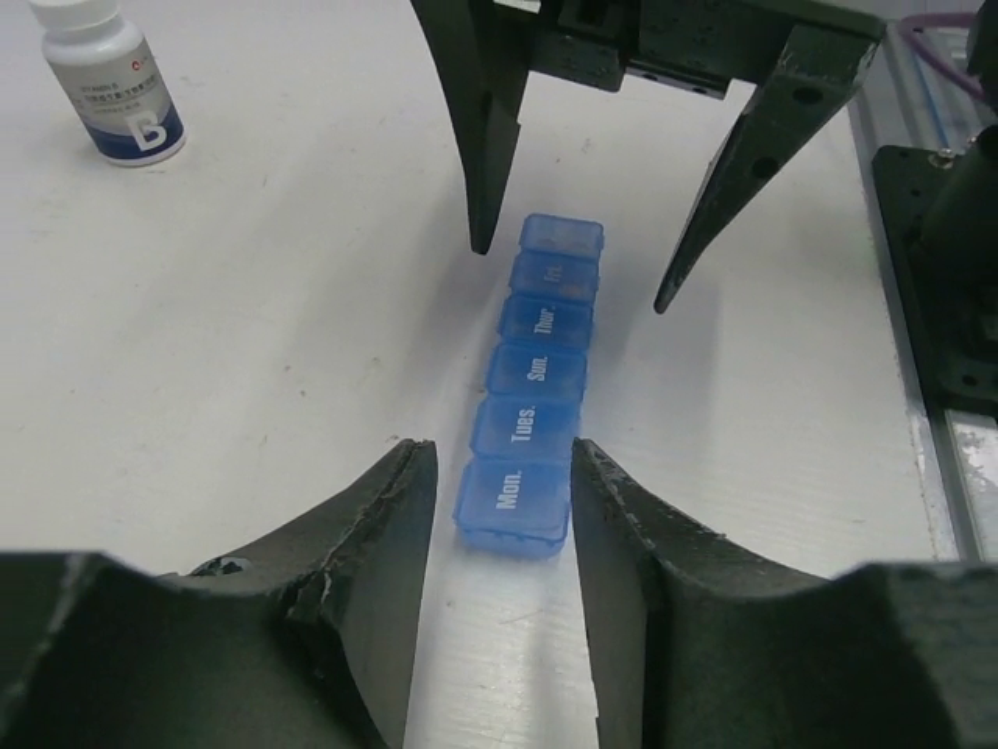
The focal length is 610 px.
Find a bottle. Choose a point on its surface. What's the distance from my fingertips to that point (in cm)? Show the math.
Where the fingertips would meet: at (500, 454), depth: about 14.9 cm
Bottle: at (99, 55), depth: about 31.6 cm
Forward = object depth - fingertip depth = 31.6 - 14.9 = 16.7 cm
Right of the fingertips: about -20.9 cm
Down from the fingertips: about -18.8 cm
Straight-line distance = sqrt(forward^2 + right^2 + down^2) = sqrt(16.7^2 + (-20.9)^2 + (-18.8)^2) = 32.7 cm
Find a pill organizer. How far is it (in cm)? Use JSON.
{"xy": [515, 500], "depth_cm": 21.0}
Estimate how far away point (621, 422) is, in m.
0.259
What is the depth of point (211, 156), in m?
0.371
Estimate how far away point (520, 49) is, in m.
0.227
